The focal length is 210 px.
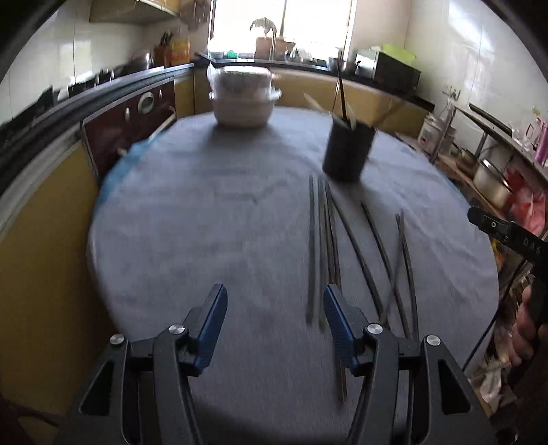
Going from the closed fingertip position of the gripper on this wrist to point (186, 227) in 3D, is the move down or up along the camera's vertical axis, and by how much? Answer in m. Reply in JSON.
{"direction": "up", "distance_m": 0.044}

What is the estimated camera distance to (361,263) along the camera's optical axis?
0.23 meters

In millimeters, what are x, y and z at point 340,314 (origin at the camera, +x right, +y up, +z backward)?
(30, -36, -87)

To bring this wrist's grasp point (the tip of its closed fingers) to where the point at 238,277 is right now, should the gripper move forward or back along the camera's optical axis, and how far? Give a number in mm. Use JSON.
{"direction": "forward", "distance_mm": 73}

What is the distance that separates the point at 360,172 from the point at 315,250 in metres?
0.19

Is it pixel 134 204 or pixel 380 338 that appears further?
pixel 134 204

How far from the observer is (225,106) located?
421 millimetres

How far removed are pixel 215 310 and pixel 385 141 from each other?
0.70 m

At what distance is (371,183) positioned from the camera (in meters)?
0.36

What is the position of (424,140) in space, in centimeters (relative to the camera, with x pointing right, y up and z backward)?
(93.6, 58.7, -96.4)

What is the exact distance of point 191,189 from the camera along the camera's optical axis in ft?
0.95

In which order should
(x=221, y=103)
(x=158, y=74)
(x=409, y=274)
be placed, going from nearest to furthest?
(x=409, y=274), (x=221, y=103), (x=158, y=74)

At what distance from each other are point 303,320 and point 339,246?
0.339 feet

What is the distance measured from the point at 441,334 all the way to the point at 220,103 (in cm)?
59.3

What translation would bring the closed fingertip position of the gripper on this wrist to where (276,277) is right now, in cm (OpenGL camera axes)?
(0.3, -0.7, -7.8)

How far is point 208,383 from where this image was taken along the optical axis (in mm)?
133

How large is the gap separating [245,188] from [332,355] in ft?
0.80

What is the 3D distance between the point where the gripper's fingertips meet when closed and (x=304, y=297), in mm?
77

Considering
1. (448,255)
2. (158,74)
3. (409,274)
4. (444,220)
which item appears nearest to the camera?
(409,274)

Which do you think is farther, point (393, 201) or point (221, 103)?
point (221, 103)

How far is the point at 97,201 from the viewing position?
0.854ft

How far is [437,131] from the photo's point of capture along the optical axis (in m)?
0.84

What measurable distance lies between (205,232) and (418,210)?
0.36 m

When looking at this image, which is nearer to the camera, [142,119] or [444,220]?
[444,220]

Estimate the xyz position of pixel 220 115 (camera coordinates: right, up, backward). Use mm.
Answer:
(-131, 296, -450)

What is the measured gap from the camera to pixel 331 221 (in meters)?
0.27

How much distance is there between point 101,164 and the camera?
0.30 metres
